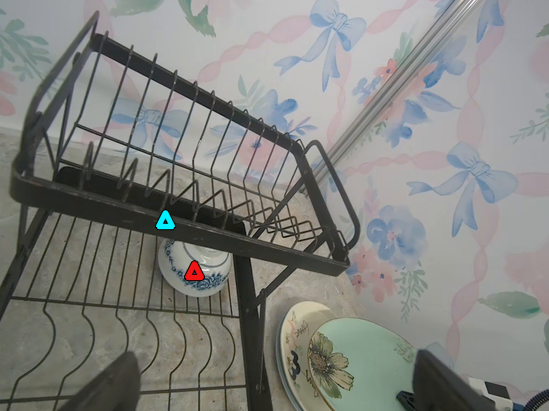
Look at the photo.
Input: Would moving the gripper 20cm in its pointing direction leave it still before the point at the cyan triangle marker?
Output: nope
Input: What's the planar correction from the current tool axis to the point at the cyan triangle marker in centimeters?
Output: 6.9cm to the left, 0.0cm up
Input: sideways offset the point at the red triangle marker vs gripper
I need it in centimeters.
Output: 11.2cm to the left
